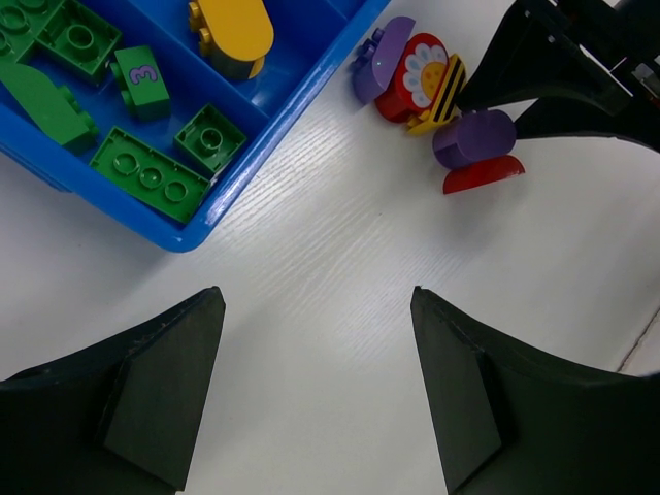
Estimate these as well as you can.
Suppose the robot spins its wrist half a turn around the camera's viewing axis. Would the small green lego at (145, 95) then appear right or left of the purple lego at (480, 136)?
Right.
Which way should the camera pan to bring the small green lego at (145, 95) to the centre of the view, right or left?
Left.
If the purple lego at (480, 136) were slid sideways to the nearer side edge of the photo, which edge would it reach, left or right?
Right.
